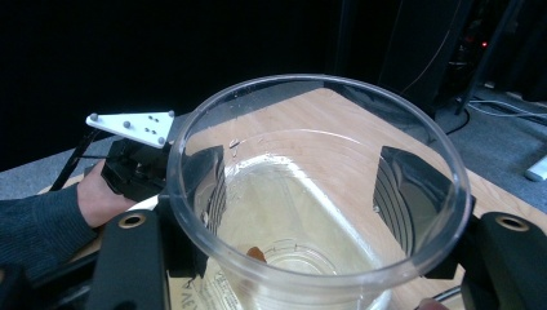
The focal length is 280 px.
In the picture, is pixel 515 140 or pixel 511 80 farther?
pixel 511 80

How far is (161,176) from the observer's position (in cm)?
33.3

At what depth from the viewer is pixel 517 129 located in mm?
1513

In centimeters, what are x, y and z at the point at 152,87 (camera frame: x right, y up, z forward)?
(-60.2, 33.8, 140.1)

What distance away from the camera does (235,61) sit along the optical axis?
1496 millimetres

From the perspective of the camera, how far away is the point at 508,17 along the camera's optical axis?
3.668 feet

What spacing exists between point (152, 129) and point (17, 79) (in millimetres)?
1313

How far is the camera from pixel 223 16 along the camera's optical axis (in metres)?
1.354

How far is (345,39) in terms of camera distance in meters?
1.452

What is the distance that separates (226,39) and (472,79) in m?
1.202

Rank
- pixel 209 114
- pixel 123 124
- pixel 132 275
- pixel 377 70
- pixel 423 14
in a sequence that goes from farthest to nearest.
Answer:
pixel 377 70, pixel 423 14, pixel 123 124, pixel 209 114, pixel 132 275

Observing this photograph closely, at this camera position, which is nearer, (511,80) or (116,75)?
(116,75)

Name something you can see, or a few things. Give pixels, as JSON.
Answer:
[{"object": "cup", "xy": [303, 160]}]

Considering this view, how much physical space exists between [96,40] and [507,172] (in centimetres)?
192.7

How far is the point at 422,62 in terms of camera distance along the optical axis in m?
1.338

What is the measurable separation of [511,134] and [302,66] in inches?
46.92

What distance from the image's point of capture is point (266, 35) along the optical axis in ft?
4.892

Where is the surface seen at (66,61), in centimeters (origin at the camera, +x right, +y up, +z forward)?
(-88.9, 40.2, 119.8)
